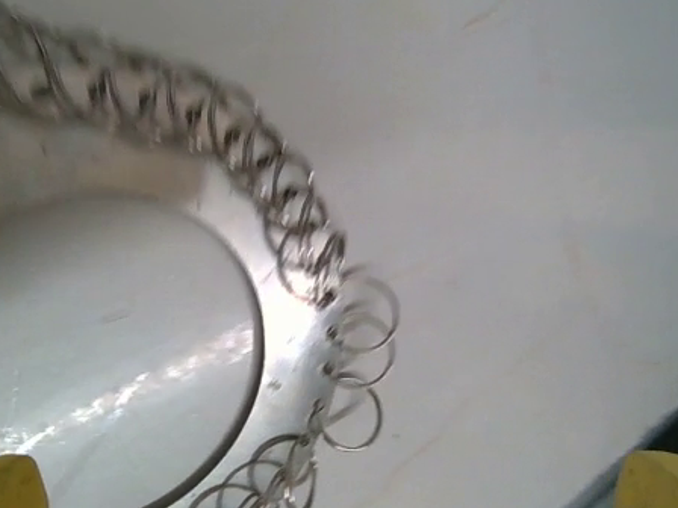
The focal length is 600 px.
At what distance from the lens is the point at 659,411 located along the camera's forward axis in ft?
1.066

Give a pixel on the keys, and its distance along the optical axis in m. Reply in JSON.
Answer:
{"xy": [357, 354], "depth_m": 0.193}

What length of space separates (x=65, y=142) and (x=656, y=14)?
25.2cm

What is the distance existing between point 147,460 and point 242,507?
36 mm

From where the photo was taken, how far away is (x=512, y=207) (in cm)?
22.7

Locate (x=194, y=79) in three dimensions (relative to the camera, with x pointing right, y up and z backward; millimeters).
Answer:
(-36, 44, -148)

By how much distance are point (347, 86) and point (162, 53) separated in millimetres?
56

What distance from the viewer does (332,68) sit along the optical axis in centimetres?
17.1

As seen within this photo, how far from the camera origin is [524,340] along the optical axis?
24.4 centimetres

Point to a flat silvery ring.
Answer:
(289, 354)

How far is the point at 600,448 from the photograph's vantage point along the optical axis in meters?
0.295

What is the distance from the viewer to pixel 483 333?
9.00 inches

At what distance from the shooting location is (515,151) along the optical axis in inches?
8.78

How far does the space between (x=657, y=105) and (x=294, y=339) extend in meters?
0.209

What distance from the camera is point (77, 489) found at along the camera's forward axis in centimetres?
14.6

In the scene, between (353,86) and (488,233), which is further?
(488,233)

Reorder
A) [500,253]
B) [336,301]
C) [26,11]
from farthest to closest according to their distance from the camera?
[500,253], [336,301], [26,11]

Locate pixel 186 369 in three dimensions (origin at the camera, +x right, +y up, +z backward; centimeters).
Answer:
(-4.1, -3.1, -15.9)

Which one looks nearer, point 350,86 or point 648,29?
point 350,86
